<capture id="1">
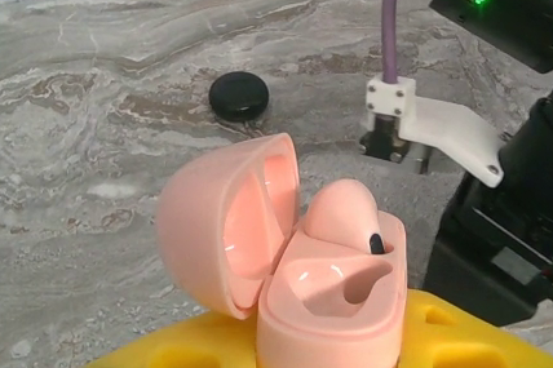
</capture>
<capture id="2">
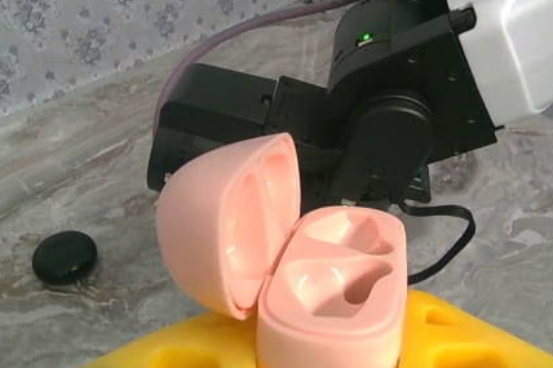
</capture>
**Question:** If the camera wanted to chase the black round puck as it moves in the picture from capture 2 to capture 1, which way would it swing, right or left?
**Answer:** right

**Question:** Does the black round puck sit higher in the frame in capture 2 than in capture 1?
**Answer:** no

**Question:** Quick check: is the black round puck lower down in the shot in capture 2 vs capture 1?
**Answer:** yes

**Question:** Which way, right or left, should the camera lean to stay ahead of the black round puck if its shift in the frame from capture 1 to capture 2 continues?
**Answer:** left

